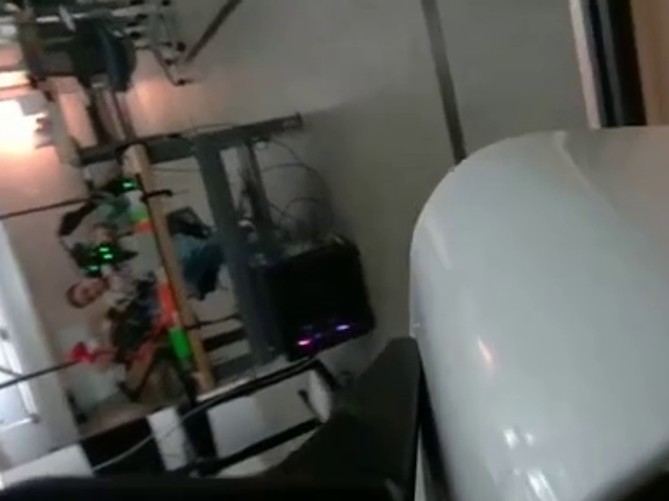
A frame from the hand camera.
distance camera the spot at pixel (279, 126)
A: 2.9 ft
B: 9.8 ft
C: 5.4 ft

B

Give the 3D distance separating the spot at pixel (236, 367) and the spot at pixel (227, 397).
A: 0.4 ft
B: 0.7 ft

B

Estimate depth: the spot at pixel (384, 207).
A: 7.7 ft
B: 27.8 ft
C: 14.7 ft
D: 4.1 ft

A

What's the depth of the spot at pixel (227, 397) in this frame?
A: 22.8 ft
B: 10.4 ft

B

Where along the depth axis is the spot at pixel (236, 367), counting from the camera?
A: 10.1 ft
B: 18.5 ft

A

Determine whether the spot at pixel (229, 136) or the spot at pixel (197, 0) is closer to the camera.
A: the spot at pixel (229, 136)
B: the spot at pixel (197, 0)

A

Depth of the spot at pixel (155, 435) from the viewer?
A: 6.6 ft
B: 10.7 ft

B

